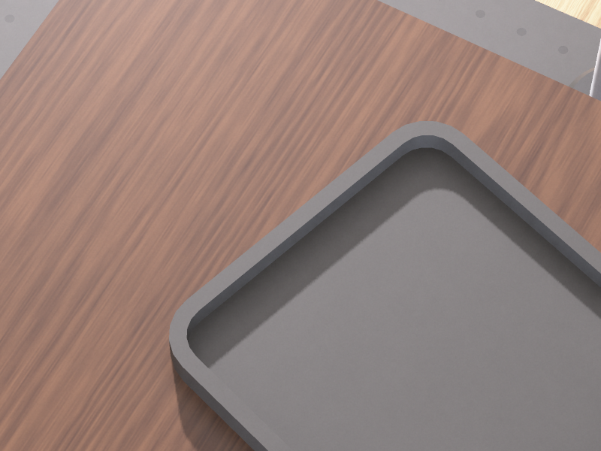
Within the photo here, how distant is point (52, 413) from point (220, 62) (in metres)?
0.164

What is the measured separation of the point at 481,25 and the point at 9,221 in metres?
0.667

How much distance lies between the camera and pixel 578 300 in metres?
0.862

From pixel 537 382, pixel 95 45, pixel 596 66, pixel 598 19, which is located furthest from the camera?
pixel 598 19

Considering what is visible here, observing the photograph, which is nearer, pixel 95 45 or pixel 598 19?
pixel 95 45

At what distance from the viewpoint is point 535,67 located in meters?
1.479

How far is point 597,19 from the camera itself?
8.273ft

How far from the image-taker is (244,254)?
0.861m

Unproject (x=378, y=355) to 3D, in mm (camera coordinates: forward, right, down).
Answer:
(850, 29, 48)

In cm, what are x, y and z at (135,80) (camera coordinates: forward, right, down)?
(91.4, -6.5, -5.7)

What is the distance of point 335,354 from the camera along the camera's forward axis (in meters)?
0.850

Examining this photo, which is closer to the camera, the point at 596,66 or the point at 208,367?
the point at 208,367

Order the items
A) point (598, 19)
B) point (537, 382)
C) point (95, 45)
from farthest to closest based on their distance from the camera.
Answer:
point (598, 19) > point (95, 45) > point (537, 382)

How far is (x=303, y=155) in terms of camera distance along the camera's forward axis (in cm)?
89.7

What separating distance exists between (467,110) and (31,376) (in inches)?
7.92

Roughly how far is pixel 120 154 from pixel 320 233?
8.6 cm

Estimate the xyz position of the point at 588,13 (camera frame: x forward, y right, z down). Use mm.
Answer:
(2526, 315, -232)

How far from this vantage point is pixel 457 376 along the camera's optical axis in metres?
0.846

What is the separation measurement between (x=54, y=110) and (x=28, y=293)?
0.267 ft

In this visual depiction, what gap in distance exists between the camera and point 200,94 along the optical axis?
91.1 centimetres

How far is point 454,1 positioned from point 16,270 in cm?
68.6

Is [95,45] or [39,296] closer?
[39,296]

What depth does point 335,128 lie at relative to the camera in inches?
35.55
